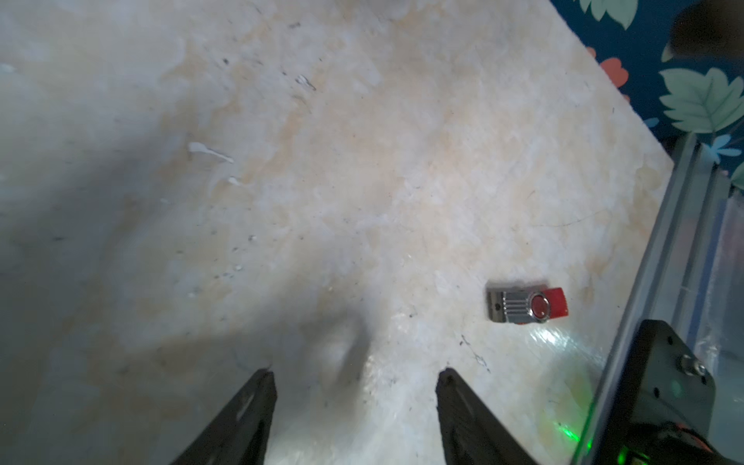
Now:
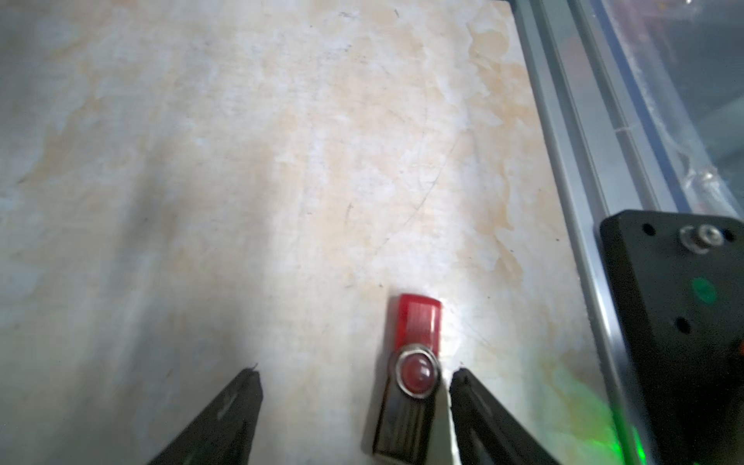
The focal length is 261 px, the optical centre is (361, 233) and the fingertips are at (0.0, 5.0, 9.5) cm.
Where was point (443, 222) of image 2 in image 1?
[571, 244]
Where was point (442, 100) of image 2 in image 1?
[607, 182]
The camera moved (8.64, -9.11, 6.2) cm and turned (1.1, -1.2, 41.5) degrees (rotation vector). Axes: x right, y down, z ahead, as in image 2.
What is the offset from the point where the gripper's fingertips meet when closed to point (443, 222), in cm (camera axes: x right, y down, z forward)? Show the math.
In image 1: (571, 244)
Lens distortion: small
With the camera's turn undone = (571, 244) rotated by (-1.1, 1.2, -41.5) degrees = (534, 103)
Disparity in y = 103 - 222 = -119 px
Pixels from centre = 103 - 233 = -130 px
Depth = (focal length * move down - pixels from centre * move ahead) / disparity = (261 * (-9.11) - (-130) * 6.2) / (-119) = (-2377.71 - (-806)) / (-119) = -1571.71 / (-119) = 13.2 cm
Right of the camera = (x - centre x) * depth / focal length = (443 - 361) * 13.2 / 261 = 4.1 cm
Down from the camera = (y - centre y) * depth / focal length = (222 - 233) * 13.2 / 261 = -0.6 cm
Offset = (right, down, depth) - fingertips = (4.1, -0.6, 13.2) - (0.0, 5.0, 9.5) = (4.1, -5.6, 3.7) cm
Is that point where the fingertips would close? no
